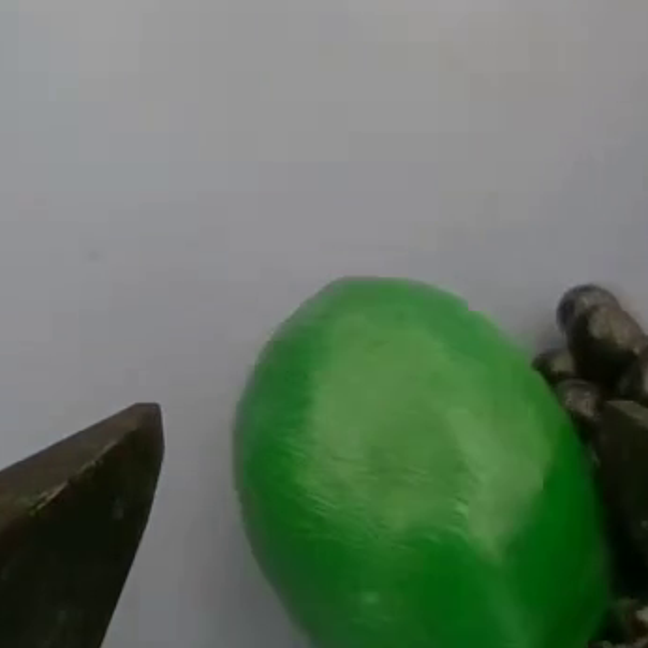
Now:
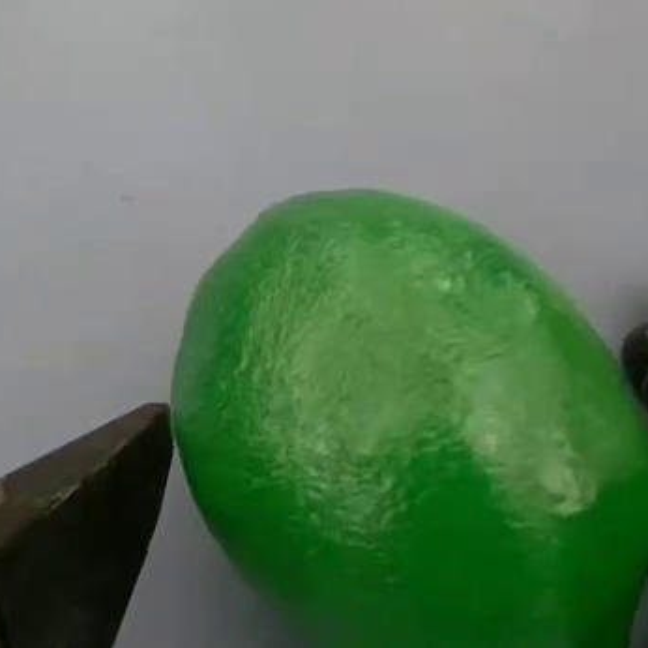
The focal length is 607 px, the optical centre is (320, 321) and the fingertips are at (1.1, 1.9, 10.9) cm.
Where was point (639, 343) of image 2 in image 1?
[544, 366]
